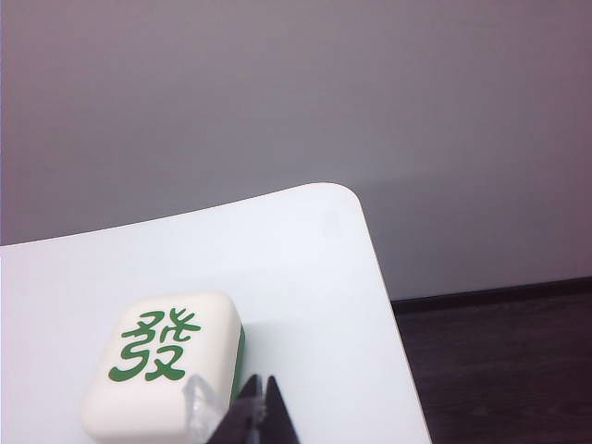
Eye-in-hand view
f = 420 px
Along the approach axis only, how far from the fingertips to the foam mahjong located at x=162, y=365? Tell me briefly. About 10.8 cm along the axis.
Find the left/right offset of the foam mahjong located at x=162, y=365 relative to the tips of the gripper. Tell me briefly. Probably 7.7 cm left.
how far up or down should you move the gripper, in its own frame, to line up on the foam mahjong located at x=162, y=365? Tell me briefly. It's 12.7 cm down in the gripper's frame.
